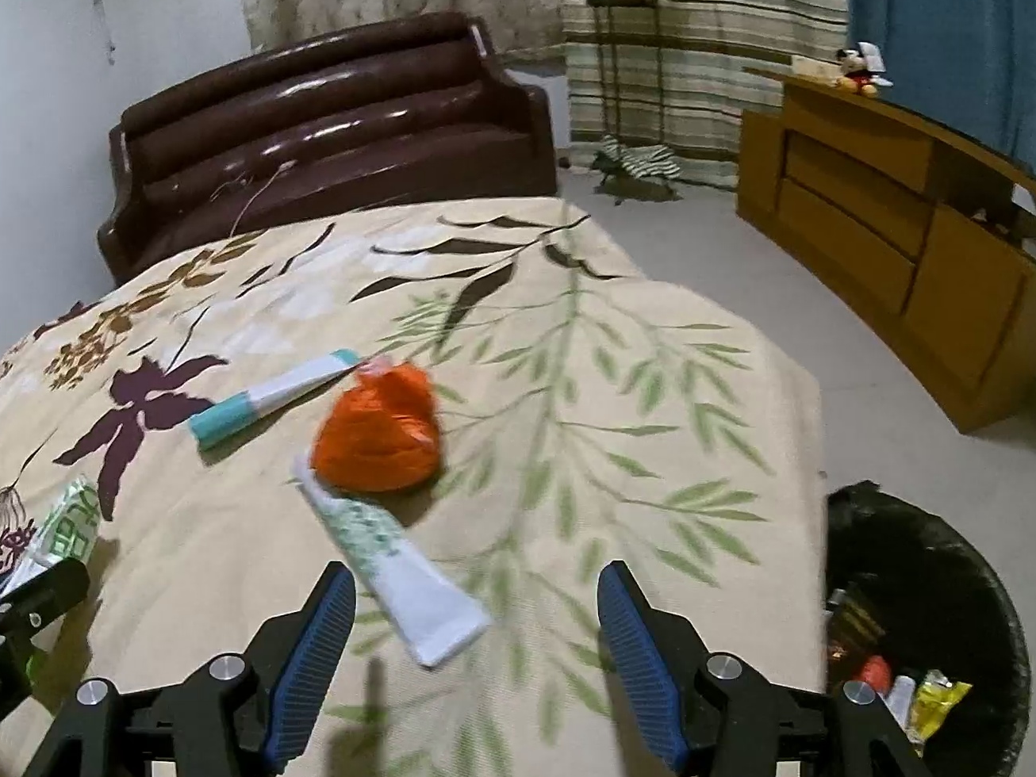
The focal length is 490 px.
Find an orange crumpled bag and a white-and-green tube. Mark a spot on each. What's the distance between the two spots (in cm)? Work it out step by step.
Orange crumpled bag: at (378, 434), depth ~ 15.2 cm
White-and-green tube: at (398, 561), depth ~ 14.7 cm
Difference in the image plane ~ 4.0 cm
Depth difference = 15.2 - 14.7 = 0.5 cm
Straight-line distance = sqrt(difference in the image plane**2 + depth difference**2) = sqrt(4.0**2 + 0.5**2) = 4.0 cm
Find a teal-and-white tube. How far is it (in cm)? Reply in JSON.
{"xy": [275, 399], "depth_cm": 21.1}
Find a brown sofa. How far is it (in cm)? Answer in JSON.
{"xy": [335, 137], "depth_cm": 177.8}
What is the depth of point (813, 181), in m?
1.137
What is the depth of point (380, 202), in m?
1.658
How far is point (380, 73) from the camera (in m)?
1.742
